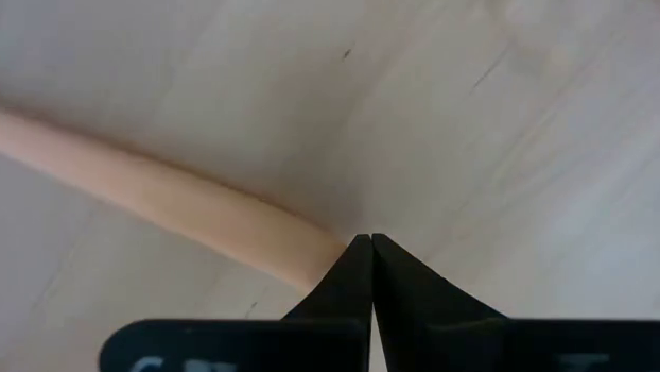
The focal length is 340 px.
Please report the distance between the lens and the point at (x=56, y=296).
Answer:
Approximately 116 millimetres
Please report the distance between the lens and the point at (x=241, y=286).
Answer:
Approximately 121 millimetres
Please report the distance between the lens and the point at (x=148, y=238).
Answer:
Approximately 114 millimetres
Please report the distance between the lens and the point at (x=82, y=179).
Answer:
Approximately 106 millimetres
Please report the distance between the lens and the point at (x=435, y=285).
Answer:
Approximately 69 millimetres
